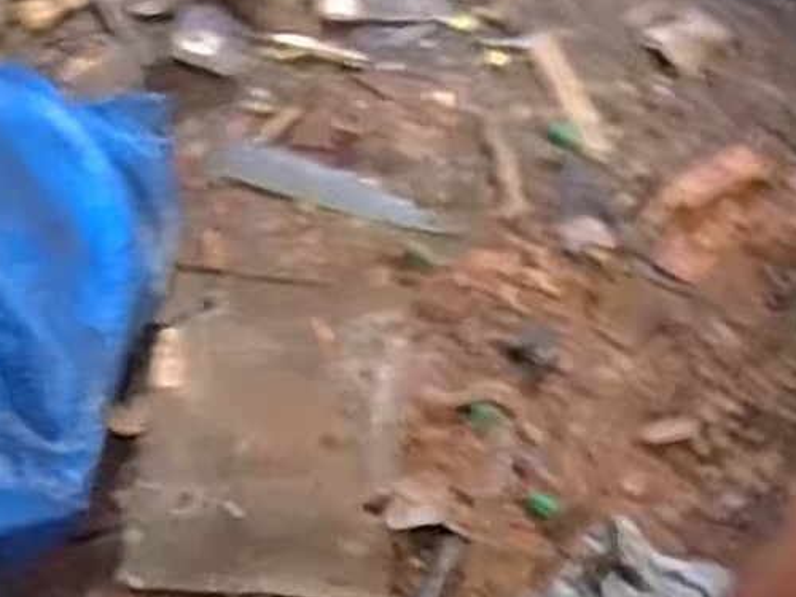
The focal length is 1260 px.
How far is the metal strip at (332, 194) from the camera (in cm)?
89.0
